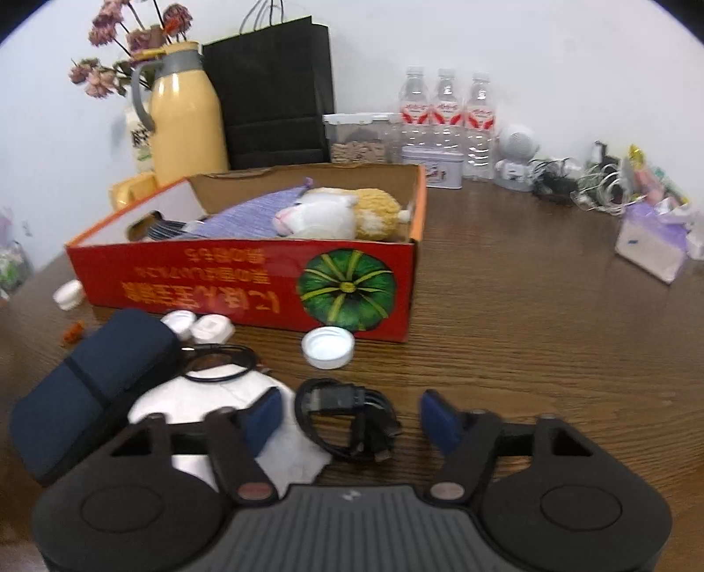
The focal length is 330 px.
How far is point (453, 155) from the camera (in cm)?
48.2
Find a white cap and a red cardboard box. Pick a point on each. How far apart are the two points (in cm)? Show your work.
White cap: pixel (328, 348), depth ≈ 19.6 cm
Red cardboard box: pixel (275, 283), depth ≈ 19.9 cm
Gap in the image plane ≈ 5.2 cm
Depth gap = 19.9 − 19.6 = 0.3 cm
Straight-line distance = √(gap in the image plane² + depth gap²) = √(5.2² + 0.3²) = 5.2 cm
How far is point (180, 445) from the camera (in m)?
0.078
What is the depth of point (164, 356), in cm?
18.1
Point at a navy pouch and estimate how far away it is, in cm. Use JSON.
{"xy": [79, 406], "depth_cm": 12.9}
